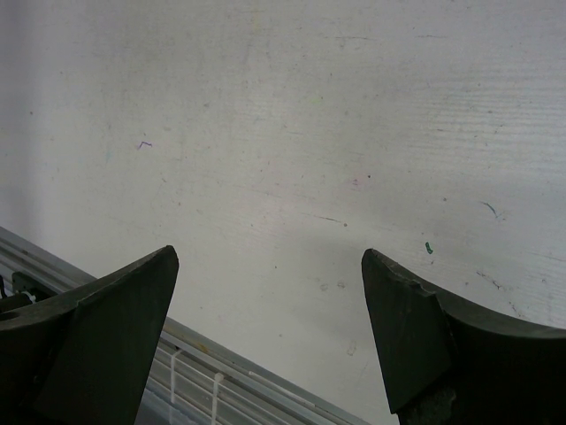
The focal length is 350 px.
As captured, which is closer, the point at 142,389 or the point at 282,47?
the point at 142,389

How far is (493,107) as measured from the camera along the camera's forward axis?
0.677ft

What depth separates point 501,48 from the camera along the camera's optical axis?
0.657ft

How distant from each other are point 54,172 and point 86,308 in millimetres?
509

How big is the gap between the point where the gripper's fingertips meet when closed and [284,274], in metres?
0.157

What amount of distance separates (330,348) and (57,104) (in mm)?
471

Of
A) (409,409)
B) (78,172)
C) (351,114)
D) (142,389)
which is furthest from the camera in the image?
(78,172)

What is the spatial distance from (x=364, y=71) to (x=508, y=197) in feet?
0.413

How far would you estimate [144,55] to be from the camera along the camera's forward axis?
364 millimetres

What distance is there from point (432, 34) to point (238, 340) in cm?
30.2

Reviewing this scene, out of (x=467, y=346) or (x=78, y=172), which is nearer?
(x=467, y=346)

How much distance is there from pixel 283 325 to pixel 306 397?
0.222 feet

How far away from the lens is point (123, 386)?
0.333 ft

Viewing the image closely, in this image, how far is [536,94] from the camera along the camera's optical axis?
195mm

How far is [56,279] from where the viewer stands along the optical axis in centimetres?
54.9

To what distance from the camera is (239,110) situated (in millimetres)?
307

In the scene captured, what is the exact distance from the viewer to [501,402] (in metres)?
0.061

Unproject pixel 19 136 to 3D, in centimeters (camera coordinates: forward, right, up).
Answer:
(54.2, -41.9, 12.8)

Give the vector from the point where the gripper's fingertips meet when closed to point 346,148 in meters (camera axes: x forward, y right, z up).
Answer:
(0.109, 0.053, 0.068)

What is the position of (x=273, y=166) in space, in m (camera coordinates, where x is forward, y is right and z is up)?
(0.295, -0.008, 0.044)

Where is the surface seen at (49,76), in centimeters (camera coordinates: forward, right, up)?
(47.0, -32.0, 19.3)

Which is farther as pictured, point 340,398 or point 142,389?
point 340,398

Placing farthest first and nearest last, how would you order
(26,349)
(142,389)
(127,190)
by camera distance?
(127,190) > (142,389) > (26,349)

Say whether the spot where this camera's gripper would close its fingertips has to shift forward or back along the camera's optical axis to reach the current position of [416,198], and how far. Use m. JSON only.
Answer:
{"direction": "forward", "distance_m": 0.087}

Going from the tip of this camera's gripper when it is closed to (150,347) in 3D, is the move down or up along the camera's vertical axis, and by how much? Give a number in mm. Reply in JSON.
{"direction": "down", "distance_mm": 30}

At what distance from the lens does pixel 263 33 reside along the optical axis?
11.18 inches
